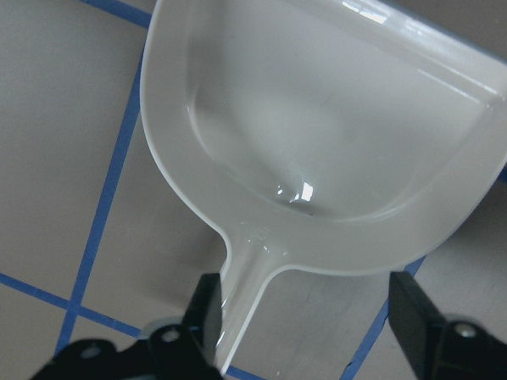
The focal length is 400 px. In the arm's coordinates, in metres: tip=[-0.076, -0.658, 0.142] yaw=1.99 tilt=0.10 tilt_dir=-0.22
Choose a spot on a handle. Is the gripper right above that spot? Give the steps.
Handle: pixel (246, 301)
Where the gripper would land: (308, 190)
Error right in the image ≈ -0.038 m
Error up in the image ≈ -0.052 m
Image right, in the arm's axes = (cos(yaw), sin(yaw)) = (cos(1.99), sin(1.99)) = (-0.407, 0.913)
Image up, in the arm's axes = (-sin(yaw), cos(yaw)) = (-0.913, -0.407)
Move = error right × image right + error up × image up = -0.038 × (-0.407, 0.913) + (-0.052) × (-0.913, -0.407) = (0.063, -0.014) m
New position = tip + move = (-0.076, -0.658) + (0.063, -0.014) = (-0.013, -0.672) m
Length of the move = √(0.063² + (-0.014)²) = 0.065 m
Lined up (within 0.02 m)? 0.065 ≥ 0.02, so no
